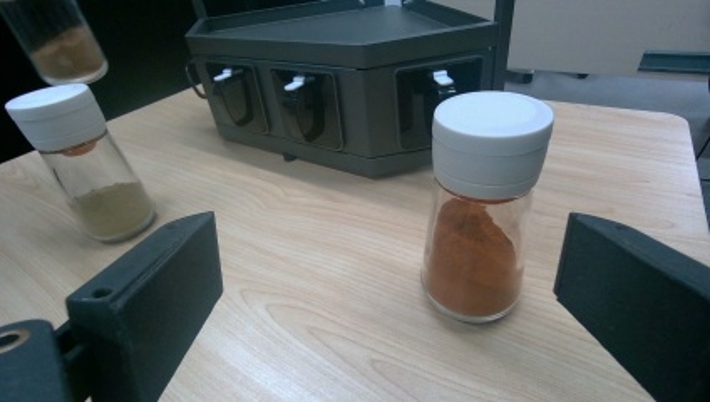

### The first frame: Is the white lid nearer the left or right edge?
Left.

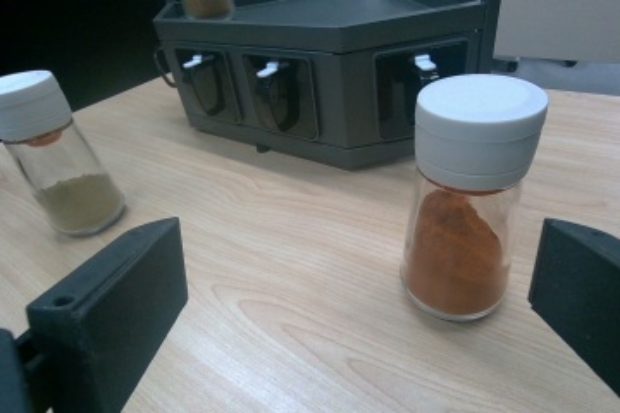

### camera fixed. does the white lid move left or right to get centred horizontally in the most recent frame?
Right.

